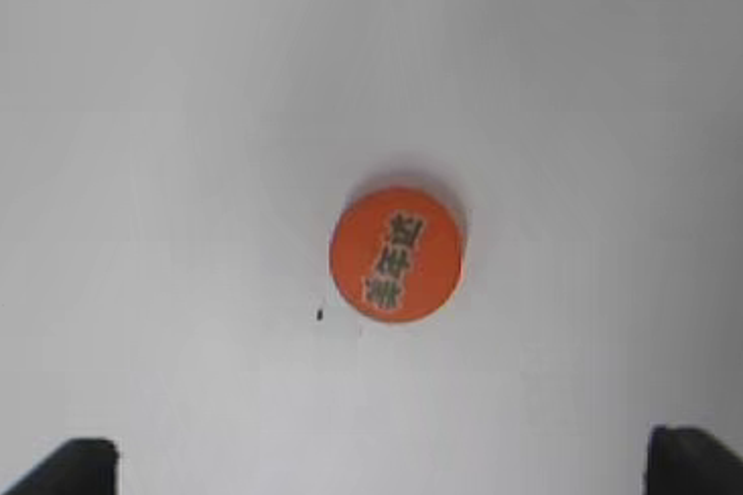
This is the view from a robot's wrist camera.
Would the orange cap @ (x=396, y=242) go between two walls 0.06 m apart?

yes

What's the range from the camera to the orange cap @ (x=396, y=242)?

roughly 20.4 cm

